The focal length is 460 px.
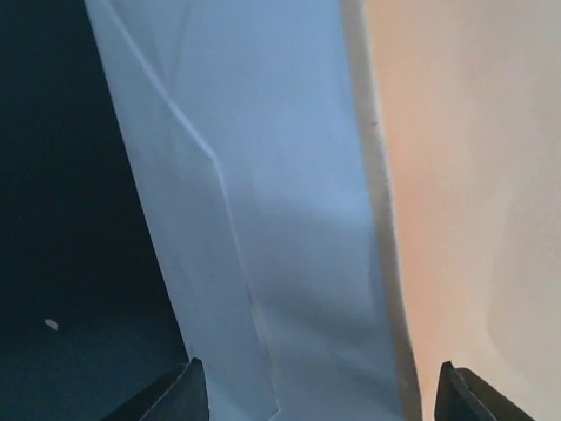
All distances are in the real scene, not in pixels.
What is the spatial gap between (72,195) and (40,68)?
61 mm

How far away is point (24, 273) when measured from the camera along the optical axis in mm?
194

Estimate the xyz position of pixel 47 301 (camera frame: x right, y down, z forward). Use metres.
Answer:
(-0.095, 0.037, 0.194)

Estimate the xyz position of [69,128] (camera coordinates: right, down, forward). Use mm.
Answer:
(-94, -36, 216)

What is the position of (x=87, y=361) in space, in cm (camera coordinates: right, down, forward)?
(-7.9, 6.2, 19.3)

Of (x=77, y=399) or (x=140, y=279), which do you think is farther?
(x=140, y=279)

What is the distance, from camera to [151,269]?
0.211 m

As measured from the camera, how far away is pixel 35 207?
20.2 cm

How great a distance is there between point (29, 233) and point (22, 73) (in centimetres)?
7.3

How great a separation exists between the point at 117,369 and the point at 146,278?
4.0 cm

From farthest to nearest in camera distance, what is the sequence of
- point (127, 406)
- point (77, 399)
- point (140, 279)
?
1. point (140, 279)
2. point (77, 399)
3. point (127, 406)

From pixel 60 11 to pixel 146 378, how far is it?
0.572 feet

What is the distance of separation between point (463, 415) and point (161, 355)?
15.7 cm

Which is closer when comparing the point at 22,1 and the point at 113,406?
the point at 113,406

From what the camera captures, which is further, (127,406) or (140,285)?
(140,285)

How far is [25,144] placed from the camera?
0.682 feet

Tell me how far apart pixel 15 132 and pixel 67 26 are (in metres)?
0.058

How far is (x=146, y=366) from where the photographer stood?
0.200 m

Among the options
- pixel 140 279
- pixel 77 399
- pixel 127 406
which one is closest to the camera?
pixel 127 406

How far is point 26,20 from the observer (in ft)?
0.728

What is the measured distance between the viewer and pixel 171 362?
8.01 inches

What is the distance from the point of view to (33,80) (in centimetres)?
21.6

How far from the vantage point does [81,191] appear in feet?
0.690
